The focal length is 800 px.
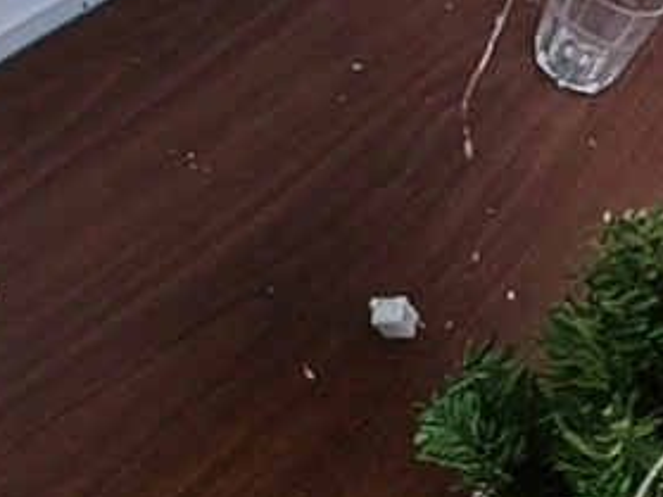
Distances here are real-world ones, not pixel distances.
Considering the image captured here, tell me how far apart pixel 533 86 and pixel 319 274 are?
0.23 m

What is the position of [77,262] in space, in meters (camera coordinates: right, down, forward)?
(-0.140, 0.009, 0.427)

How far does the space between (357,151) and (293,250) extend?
0.09 meters

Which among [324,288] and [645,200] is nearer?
[324,288]

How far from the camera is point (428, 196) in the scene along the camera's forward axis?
19.35 inches

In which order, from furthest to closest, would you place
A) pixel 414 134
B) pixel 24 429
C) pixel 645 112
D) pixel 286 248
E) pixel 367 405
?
pixel 645 112
pixel 414 134
pixel 286 248
pixel 367 405
pixel 24 429

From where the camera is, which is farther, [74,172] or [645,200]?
[645,200]

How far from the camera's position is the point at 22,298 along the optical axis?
41.1 centimetres

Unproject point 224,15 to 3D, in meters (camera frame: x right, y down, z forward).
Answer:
(-0.074, -0.164, 0.544)

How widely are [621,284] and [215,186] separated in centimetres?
28.8

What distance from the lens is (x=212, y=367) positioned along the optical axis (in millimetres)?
412

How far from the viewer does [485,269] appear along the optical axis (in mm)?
472

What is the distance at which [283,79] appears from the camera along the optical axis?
520mm

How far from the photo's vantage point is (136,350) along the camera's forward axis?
0.41 metres

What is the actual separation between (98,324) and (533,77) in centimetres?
35.0

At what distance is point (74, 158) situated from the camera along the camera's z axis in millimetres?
461

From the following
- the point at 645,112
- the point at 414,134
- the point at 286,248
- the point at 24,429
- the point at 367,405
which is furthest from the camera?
the point at 645,112

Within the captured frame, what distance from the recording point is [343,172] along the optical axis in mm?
489

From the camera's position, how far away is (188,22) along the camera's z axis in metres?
0.54

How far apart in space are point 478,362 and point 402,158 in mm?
263

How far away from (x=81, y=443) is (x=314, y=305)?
5.74 inches

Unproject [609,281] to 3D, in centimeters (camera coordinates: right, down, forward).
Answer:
(8.5, 1.1, 23.5)

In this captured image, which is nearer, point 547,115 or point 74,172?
point 74,172
